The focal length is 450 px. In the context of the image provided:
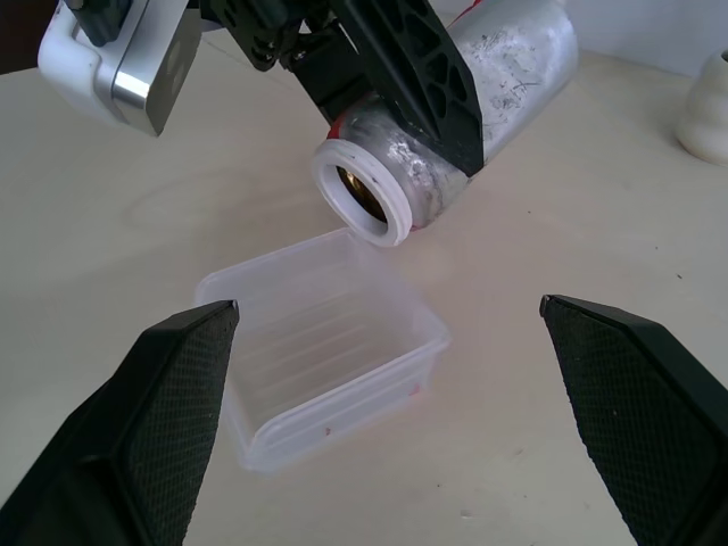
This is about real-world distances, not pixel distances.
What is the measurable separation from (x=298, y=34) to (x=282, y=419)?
0.471ft

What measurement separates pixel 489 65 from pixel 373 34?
2.38 inches

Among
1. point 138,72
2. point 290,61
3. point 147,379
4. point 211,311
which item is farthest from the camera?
point 290,61

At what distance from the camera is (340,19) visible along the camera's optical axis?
0.126 m

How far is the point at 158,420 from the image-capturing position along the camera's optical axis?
6.3 cm

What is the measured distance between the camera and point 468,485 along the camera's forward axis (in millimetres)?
195

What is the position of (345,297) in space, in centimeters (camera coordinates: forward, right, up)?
(28.4, -0.7, -1.7)

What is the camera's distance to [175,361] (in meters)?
0.070

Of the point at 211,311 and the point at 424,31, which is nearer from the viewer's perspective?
the point at 211,311

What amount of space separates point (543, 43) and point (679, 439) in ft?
0.519

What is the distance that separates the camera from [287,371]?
9.62 inches

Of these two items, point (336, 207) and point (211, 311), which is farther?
point (336, 207)

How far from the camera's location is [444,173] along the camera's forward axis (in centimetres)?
15.3

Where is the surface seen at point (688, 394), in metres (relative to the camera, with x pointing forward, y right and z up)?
(0.061, 0.046, -0.017)

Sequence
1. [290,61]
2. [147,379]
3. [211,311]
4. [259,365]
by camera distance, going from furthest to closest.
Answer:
1. [259,365]
2. [290,61]
3. [211,311]
4. [147,379]

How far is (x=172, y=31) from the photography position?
122 mm

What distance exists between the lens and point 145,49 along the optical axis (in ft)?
0.398

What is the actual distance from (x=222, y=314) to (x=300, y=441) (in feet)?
0.416

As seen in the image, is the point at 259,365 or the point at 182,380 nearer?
the point at 182,380

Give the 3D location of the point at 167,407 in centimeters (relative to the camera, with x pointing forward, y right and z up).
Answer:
(6.6, -2.8, -2.0)

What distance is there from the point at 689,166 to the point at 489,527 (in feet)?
1.280

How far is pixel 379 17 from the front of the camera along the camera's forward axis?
121 mm
